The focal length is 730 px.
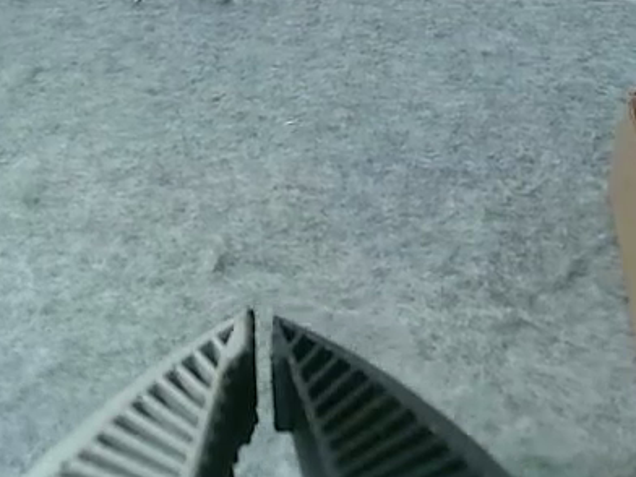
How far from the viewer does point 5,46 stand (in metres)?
0.353

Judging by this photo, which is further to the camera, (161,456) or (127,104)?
(127,104)

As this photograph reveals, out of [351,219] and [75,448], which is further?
[351,219]

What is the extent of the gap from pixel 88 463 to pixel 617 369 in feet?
0.557

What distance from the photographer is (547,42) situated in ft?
1.021

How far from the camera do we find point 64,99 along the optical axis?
12.67 inches

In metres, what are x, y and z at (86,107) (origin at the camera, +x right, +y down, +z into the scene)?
(-0.100, -0.056, 0.317)

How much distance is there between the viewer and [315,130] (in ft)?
0.960

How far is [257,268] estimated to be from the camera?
0.829 ft

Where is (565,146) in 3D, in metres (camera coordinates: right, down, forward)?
(0.093, -0.034, 0.272)

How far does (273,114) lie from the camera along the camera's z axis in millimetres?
301

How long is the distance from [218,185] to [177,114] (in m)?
0.047

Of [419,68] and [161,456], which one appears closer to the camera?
[161,456]

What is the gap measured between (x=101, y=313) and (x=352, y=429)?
0.165 meters

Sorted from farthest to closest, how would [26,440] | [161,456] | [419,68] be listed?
[419,68]
[26,440]
[161,456]

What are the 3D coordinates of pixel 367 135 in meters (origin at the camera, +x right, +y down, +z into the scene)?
(0.020, -0.041, 0.287)

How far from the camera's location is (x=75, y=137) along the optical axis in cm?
30.6

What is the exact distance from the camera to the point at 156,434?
96 millimetres

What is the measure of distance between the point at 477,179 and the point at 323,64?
0.094 metres

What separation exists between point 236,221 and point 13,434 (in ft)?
0.322

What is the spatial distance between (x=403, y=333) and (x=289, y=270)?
0.046 metres

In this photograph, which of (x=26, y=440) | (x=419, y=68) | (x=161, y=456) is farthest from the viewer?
(x=419, y=68)

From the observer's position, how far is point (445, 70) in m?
0.307
